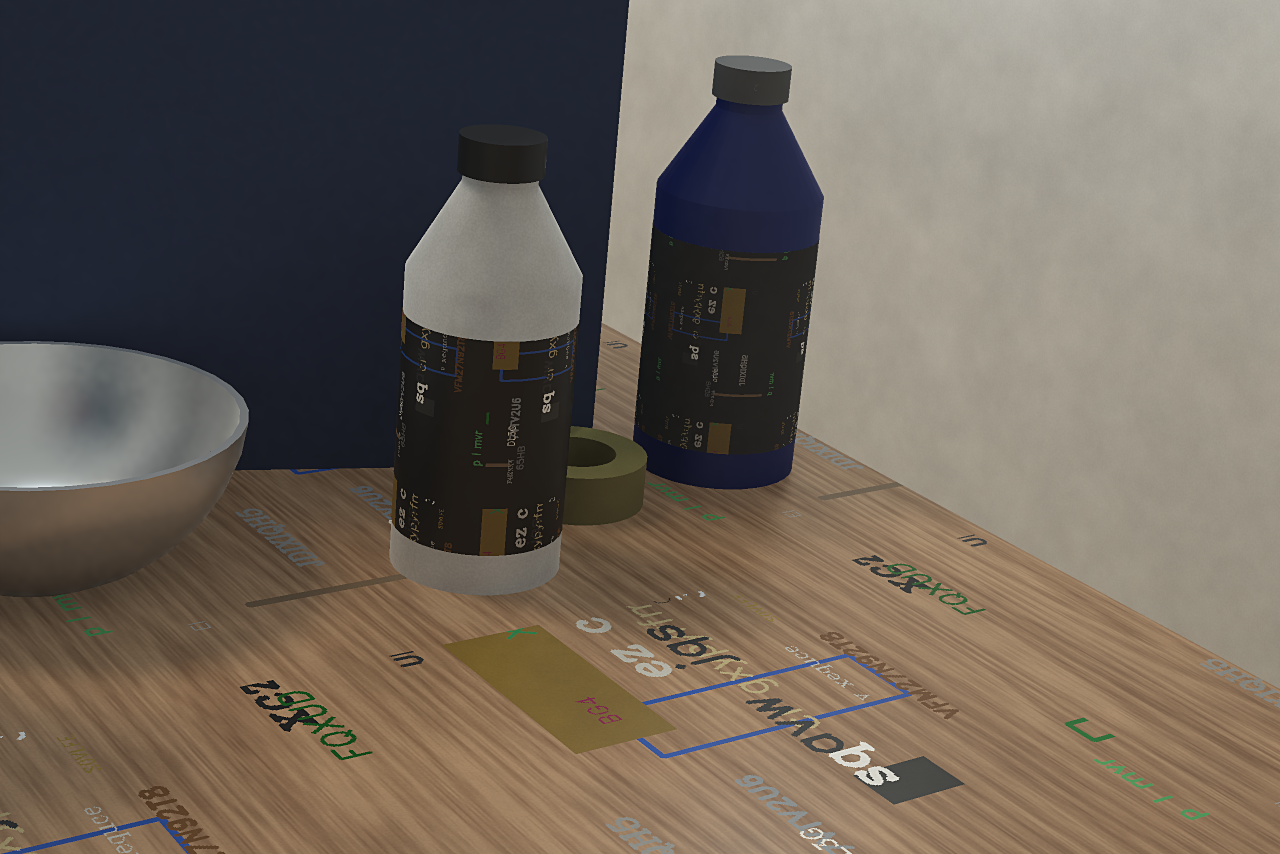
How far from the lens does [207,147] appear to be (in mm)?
832

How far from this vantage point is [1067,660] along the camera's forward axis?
784 mm

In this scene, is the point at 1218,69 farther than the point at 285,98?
Yes

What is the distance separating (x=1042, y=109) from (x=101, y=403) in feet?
1.783

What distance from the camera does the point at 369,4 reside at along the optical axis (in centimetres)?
82.9

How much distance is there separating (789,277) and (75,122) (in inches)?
10.78

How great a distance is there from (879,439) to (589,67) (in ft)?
1.621

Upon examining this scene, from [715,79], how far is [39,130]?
0.832 ft

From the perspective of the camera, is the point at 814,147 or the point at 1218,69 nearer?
the point at 1218,69

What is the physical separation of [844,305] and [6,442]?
60.5 cm

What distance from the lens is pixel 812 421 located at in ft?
4.444

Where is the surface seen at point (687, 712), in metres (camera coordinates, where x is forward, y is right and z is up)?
(0.723, 0.015, -0.091)

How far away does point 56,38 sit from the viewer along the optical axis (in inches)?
31.66

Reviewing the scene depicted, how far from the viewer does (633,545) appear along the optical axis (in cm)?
84.5

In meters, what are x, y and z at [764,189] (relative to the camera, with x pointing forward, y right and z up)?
(0.869, 0.048, 0.091)

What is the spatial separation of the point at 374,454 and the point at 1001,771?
0.992ft

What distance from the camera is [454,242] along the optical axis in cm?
76.0

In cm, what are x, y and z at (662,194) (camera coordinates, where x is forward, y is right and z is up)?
(88.5, 0.9, 9.0)

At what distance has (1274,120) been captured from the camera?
1044mm

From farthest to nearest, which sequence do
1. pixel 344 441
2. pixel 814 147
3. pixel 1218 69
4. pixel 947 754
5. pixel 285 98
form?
pixel 814 147
pixel 1218 69
pixel 344 441
pixel 285 98
pixel 947 754

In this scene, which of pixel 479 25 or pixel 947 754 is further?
pixel 479 25

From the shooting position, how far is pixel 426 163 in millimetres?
856

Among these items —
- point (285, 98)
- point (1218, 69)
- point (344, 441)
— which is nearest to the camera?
point (285, 98)
